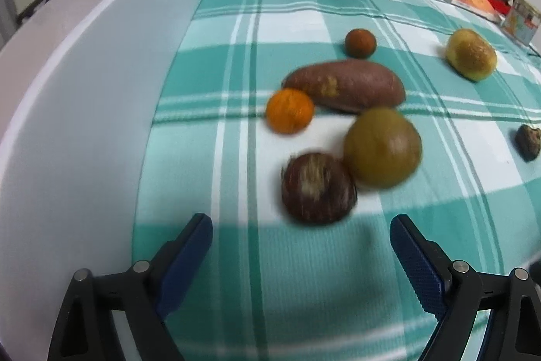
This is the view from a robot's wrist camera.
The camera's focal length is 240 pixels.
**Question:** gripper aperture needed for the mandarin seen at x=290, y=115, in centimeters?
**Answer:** 3.3 centimeters

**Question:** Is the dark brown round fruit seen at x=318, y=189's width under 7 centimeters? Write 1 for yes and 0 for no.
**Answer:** 1

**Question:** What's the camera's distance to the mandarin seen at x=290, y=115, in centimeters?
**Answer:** 15.2 centimeters

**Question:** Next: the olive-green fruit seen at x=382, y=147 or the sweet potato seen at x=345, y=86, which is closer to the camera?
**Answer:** the olive-green fruit

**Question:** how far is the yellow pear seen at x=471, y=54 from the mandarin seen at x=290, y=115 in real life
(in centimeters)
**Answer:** 22.2 centimeters

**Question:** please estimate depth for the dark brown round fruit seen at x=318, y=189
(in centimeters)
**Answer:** 12.1 centimeters

